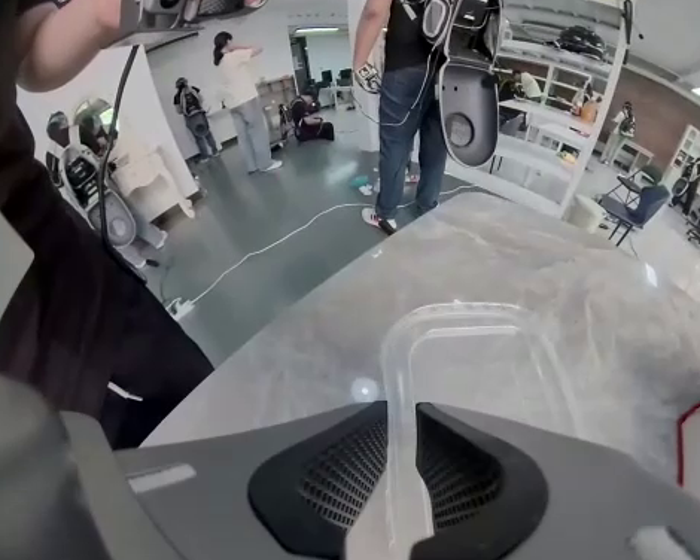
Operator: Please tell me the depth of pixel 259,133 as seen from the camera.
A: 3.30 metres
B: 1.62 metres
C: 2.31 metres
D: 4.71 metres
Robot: C
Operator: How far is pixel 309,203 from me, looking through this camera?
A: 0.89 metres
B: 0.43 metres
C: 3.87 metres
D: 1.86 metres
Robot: D
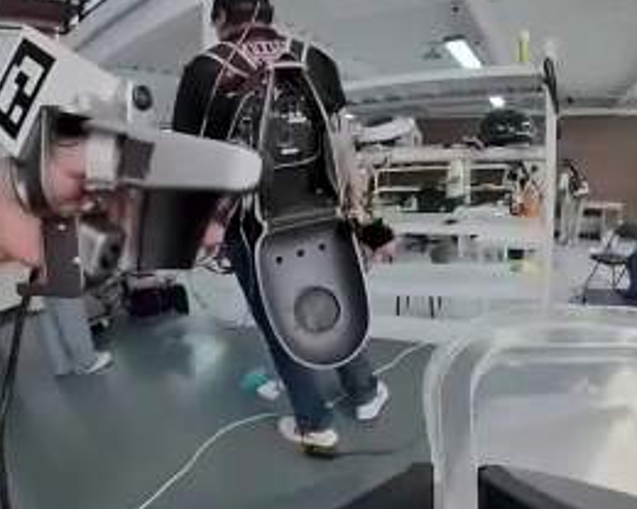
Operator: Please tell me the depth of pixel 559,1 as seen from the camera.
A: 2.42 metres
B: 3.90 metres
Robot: A
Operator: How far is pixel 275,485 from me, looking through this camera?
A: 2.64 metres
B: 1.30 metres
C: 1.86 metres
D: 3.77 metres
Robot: B
